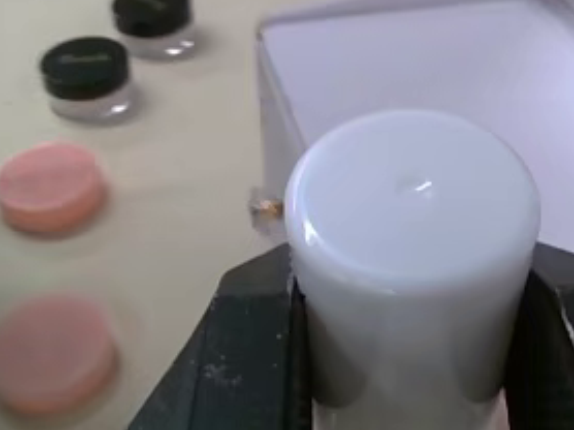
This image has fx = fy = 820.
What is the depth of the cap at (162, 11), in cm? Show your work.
True size ≈ 4.9 cm
Edges: (114, 11), (190, 11)
Size in the image = 190 - 114 = 76 px
Distance = focal length * true size / size in the image = 820 * 4.9 / 76 = 52.9 cm
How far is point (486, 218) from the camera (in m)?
0.079
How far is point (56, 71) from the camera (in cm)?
47.0
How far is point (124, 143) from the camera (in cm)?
46.3
